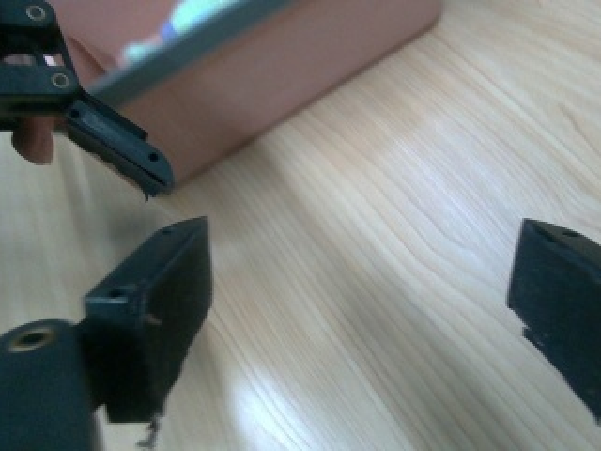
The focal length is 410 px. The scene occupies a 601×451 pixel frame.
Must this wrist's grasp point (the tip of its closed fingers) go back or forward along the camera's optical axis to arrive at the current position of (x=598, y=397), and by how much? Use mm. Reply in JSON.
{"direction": "back", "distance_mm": 43}

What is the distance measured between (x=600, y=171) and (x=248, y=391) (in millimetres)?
202

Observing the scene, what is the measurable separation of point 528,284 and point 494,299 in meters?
0.10

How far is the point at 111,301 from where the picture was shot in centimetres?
6.4

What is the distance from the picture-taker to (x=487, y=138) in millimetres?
221

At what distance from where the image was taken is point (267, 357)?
0.20m

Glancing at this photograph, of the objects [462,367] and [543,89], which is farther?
[543,89]

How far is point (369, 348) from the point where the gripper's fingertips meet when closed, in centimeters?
9.3

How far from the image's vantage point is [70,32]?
0.33 metres

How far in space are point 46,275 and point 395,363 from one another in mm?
227

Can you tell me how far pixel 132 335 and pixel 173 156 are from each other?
200 mm

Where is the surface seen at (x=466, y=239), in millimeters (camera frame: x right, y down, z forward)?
(82, 7, 197)

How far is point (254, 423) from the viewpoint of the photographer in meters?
0.19

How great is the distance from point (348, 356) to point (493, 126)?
0.486 feet

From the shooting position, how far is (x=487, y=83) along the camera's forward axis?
9.39 inches

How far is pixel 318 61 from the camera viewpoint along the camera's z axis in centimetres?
24.8

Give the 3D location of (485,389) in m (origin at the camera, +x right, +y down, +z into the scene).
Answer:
(0.077, 0.068, 0.165)

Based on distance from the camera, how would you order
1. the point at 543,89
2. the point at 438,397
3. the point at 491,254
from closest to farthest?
1. the point at 438,397
2. the point at 491,254
3. the point at 543,89

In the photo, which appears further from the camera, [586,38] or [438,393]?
[586,38]

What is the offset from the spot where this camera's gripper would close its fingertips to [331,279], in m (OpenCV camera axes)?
(0.002, 0.021, 0.098)

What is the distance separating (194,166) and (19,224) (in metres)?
0.14

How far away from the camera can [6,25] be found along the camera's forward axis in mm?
155

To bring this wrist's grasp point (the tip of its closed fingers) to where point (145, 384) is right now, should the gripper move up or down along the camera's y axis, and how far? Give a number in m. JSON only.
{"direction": "down", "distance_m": 0.020}

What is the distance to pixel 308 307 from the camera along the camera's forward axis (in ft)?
0.68

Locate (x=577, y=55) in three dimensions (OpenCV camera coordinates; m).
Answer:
(0.162, -0.099, 0.229)

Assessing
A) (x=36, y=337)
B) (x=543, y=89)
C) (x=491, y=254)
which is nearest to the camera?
(x=36, y=337)

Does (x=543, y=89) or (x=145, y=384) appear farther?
(x=543, y=89)
